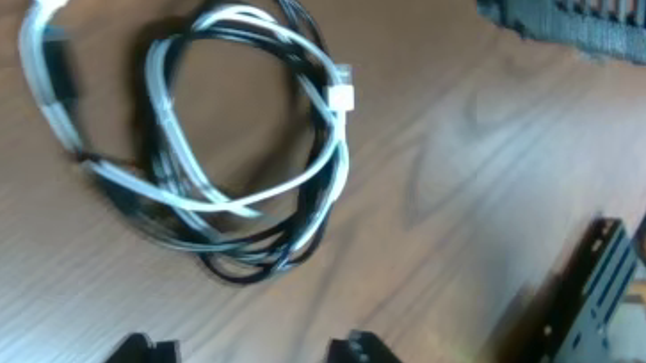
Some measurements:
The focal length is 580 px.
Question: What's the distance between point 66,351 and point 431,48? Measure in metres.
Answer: Around 0.313 m, point to point.

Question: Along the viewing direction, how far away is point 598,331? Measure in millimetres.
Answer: Depth: 538 mm.

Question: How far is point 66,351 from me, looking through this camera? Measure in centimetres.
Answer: Around 25.3 cm.

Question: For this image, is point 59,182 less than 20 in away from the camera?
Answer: Yes

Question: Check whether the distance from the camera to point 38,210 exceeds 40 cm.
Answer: No

